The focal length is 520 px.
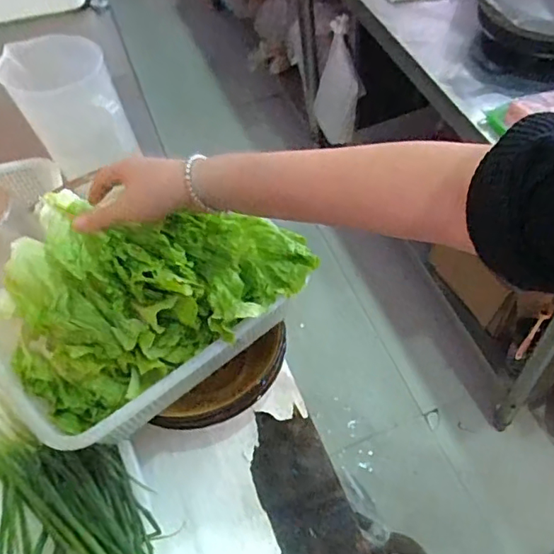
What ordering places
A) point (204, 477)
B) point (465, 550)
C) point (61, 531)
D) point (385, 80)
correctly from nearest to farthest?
point (61, 531) → point (204, 477) → point (465, 550) → point (385, 80)

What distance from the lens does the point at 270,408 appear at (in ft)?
2.095

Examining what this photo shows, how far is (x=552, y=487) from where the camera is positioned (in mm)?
1211

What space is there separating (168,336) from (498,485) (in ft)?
3.680

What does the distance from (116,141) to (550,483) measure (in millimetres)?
1247

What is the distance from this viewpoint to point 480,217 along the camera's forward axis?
32.9 cm

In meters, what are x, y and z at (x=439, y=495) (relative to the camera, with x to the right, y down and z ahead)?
(0.428, 0.582, 1.271)

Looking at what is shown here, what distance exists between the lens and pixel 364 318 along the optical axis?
4.953 feet

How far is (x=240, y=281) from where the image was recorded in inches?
21.79

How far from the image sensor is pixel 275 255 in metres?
0.570

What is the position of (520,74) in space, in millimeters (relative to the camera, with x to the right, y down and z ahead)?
(482, -394, 1005)

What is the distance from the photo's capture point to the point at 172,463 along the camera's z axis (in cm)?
60.6

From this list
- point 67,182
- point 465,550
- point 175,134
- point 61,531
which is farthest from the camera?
point 175,134

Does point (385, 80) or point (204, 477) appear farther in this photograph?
point (385, 80)

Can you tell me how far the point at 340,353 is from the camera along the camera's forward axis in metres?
1.468

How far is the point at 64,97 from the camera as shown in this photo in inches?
29.39

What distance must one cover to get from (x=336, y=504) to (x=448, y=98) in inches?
30.06

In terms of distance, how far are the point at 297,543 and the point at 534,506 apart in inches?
39.18

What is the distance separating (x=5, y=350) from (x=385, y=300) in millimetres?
1105

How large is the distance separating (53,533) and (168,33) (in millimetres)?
1815

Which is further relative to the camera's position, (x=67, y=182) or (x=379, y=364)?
(x=379, y=364)

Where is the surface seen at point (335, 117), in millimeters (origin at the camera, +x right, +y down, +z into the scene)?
(183, -449, 1571)

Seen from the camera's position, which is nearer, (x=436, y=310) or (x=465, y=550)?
(x=465, y=550)
